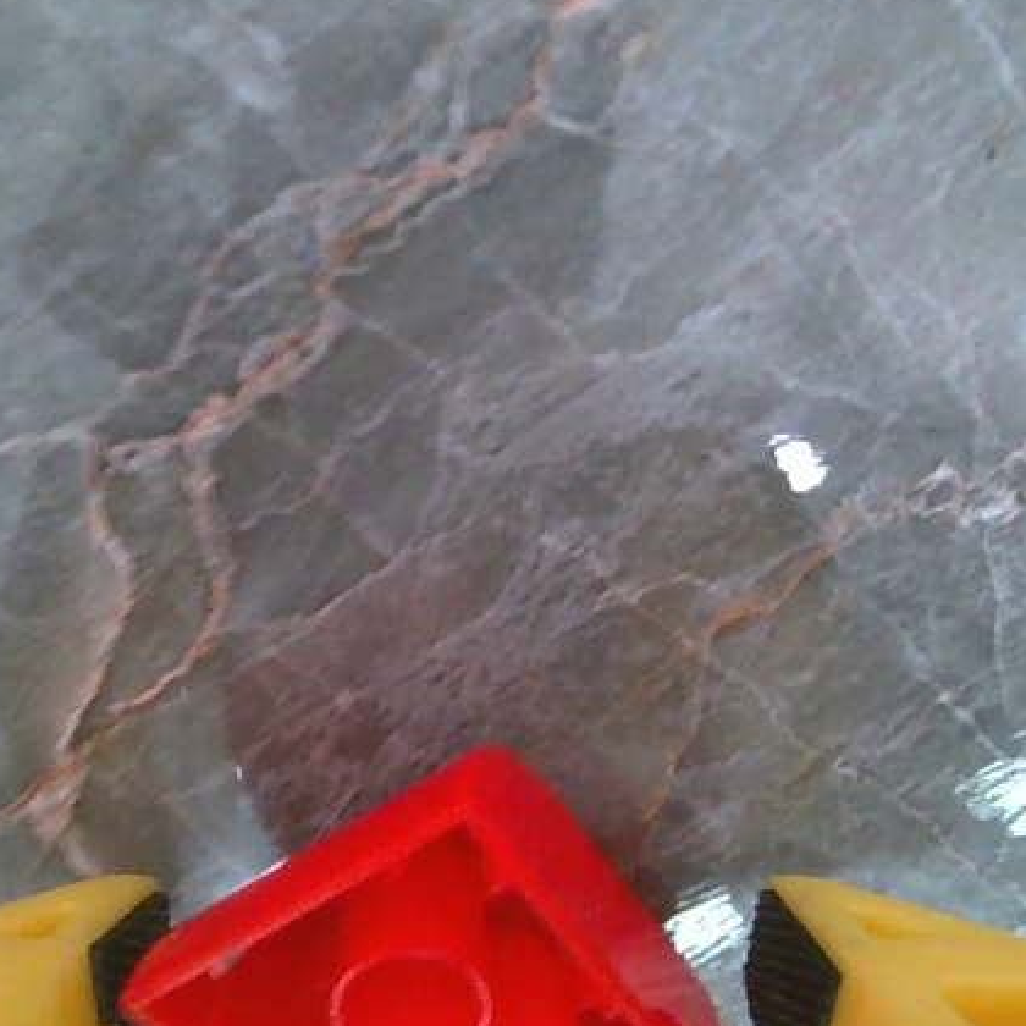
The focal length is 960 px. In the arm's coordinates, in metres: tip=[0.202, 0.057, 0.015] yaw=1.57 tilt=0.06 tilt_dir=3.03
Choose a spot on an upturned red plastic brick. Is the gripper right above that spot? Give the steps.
Upturned red plastic brick: pixel (448, 1012)
Where the gripper would land: (460, 920)
Error right in the image: about -0.001 m
Error up in the image: about 0.005 m, ignoring height (the point only appears below the landing spot because of the viewpoint)
Image right, in the arm's axes = (cos(yaw), sin(yaw)) = (cos(1.57), sin(1.57)) = (0.001, 1.000)
Image up, in the arm's axes = (-sin(yaw), cos(yaw)) = (-1.000, 0.001)
Move = error right * image right + error up * image up = -0.001 * (0.001, 1.000) + 0.005 * (-1.000, 0.001) = (-0.005, -0.001) m
Target = tip + move = (0.202, 0.057) + (-0.005, -0.001) = (0.197, 0.056) m
Length of the move = sqrt((-0.005)^2 + (-0.001)^2) = 0.005 m
Lined up (within 0.02 m)? 0.005 < 0.02, so yes
